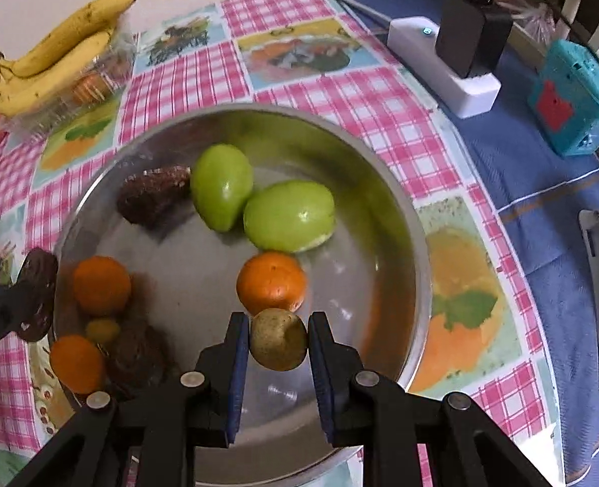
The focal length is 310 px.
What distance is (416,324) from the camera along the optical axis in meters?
0.13

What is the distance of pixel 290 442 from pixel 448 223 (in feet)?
0.53

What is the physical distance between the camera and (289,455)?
12.9cm

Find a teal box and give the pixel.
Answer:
(576, 99)

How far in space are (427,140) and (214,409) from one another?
21.3 cm

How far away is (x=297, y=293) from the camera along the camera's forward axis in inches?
6.08

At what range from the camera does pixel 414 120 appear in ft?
0.68

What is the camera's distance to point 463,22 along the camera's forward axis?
0.518 feet

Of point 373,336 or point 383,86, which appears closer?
point 373,336

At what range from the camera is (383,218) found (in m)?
0.17

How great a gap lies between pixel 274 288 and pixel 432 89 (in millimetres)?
219

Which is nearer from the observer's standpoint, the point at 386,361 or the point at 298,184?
the point at 386,361

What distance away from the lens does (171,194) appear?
19.4 cm

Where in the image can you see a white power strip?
(466,93)

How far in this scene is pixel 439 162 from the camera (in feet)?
0.66

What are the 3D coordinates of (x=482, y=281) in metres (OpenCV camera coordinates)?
(0.117, 0.024, 0.170)

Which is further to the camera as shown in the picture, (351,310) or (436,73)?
(436,73)

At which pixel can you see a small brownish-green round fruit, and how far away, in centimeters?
(279, 339), 11.5 centimeters

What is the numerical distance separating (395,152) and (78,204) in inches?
9.05

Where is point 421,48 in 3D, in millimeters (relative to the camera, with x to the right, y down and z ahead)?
(111, -169, 216)

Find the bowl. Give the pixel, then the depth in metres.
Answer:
[406, 209], 0.155 metres
